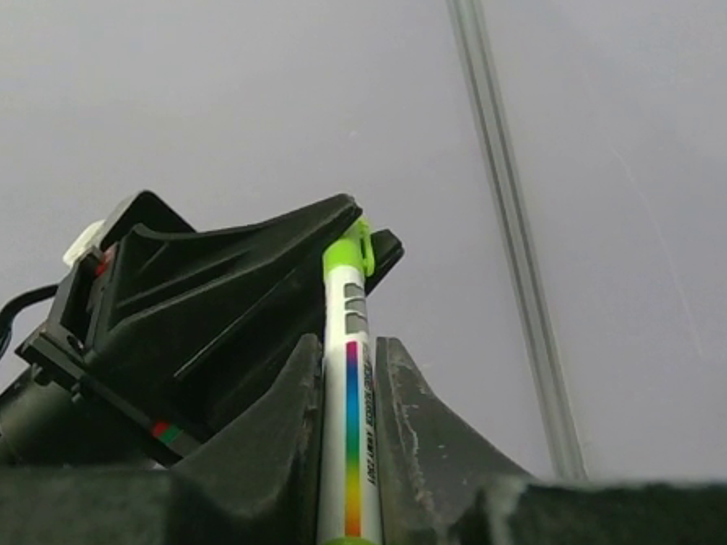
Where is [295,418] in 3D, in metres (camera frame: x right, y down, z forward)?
(-0.009, 0.020, 0.097)

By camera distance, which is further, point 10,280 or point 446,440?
point 10,280

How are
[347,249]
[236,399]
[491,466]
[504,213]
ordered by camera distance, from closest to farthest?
[491,466] < [347,249] < [236,399] < [504,213]

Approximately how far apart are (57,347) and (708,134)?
718mm

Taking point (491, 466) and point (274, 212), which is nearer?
point (491, 466)

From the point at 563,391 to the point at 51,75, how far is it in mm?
760

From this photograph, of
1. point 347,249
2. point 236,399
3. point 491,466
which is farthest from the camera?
point 236,399

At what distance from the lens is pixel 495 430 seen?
3.156 ft

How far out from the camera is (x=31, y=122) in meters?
0.673

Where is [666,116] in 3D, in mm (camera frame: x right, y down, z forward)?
(330, -170, 766)

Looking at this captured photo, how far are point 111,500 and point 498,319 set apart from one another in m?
0.960

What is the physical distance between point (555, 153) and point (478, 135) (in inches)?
4.49

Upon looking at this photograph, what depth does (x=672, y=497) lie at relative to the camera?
1.30 inches

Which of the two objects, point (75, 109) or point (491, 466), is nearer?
point (491, 466)

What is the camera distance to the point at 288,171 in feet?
2.670

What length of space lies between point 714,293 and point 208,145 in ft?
1.905

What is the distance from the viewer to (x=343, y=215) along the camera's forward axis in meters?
0.196

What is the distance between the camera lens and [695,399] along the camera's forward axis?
2.737 feet

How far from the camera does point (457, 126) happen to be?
3.105 feet

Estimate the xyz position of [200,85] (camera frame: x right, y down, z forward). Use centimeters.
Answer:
(-17.8, -20.4, 76.4)

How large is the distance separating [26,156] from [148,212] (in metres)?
0.432

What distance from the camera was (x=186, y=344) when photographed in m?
0.198

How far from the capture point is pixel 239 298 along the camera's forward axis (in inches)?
7.76
